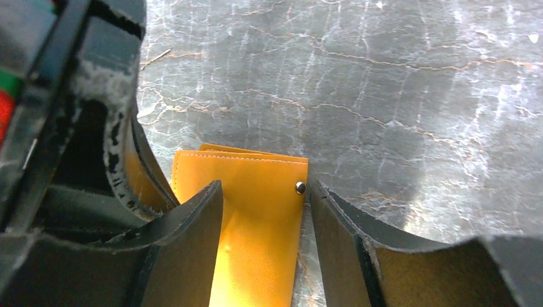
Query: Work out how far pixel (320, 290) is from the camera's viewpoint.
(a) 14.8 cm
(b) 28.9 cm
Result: a
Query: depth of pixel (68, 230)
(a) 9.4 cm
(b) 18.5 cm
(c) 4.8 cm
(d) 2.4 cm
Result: a
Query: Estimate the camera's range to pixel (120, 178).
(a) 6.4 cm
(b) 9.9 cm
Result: a
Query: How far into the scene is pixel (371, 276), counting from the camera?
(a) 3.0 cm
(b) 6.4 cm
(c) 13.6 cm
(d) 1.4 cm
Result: b
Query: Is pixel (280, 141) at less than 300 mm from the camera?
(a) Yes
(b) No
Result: a
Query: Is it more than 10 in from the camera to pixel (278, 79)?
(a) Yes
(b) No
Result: b
